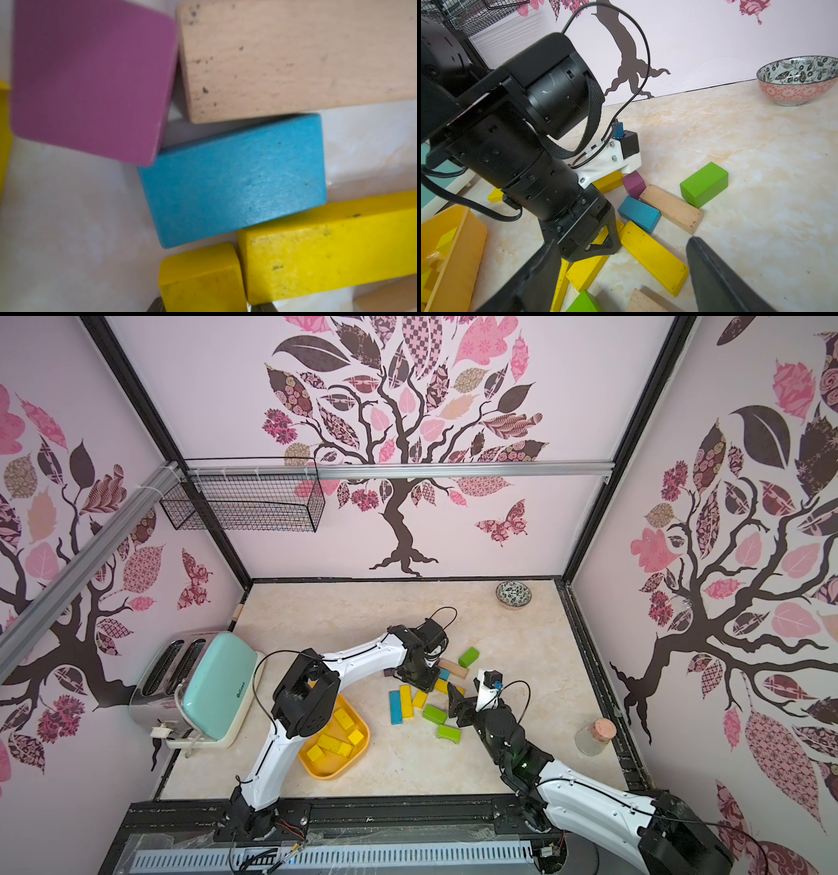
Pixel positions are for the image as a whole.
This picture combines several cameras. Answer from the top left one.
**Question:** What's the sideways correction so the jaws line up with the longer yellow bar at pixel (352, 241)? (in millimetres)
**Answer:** Just about 55mm right.

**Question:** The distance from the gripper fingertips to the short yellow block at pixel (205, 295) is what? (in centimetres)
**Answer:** Estimated at 2.0cm.

